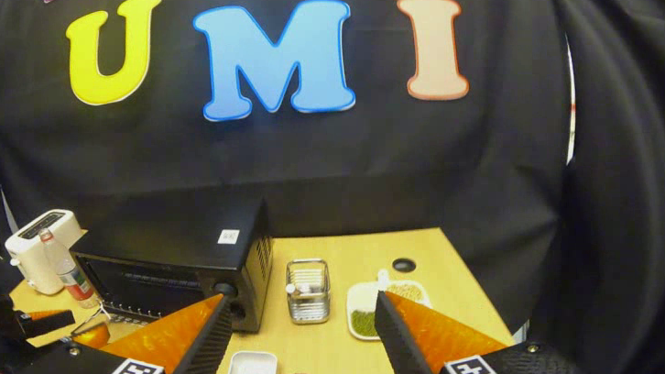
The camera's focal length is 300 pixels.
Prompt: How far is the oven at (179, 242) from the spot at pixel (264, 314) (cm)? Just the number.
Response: 22.6

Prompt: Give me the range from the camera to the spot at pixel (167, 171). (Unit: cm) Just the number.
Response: 63.1

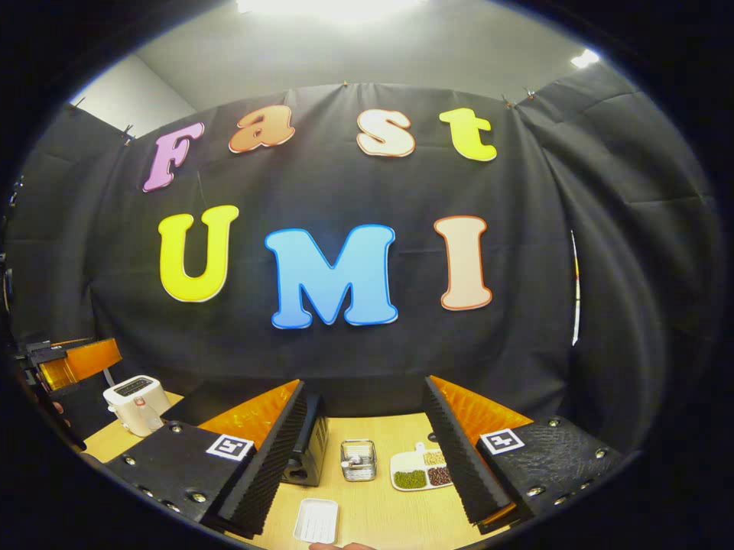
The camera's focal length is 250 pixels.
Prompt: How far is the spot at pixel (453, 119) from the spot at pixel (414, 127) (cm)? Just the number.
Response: 16.5

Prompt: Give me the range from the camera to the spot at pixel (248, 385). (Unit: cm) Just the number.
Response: 60.1

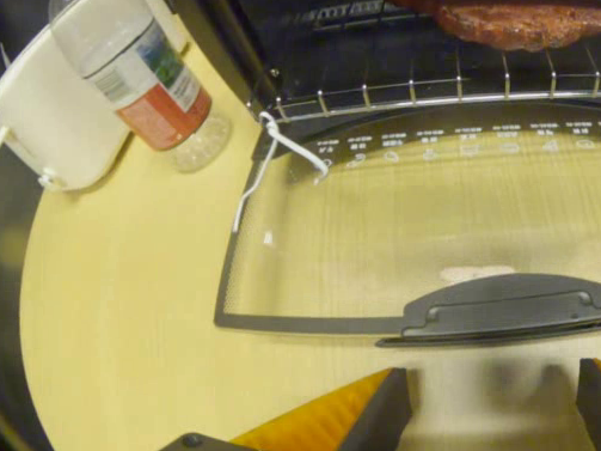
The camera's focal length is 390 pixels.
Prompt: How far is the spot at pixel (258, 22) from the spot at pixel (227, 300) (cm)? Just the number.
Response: 18.2

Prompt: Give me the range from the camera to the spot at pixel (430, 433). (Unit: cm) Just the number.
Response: 15.5

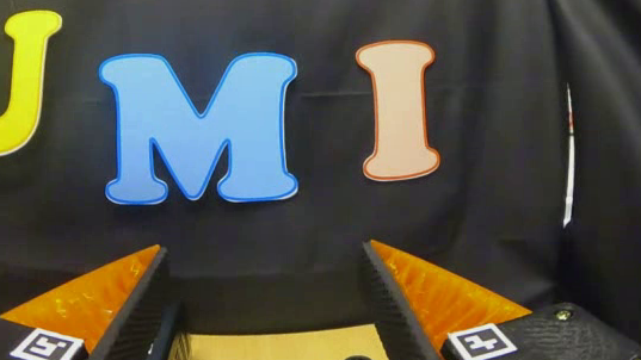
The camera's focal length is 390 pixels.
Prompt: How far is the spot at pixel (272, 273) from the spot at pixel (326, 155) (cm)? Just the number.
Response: 27.4

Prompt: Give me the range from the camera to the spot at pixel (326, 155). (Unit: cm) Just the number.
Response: 68.6

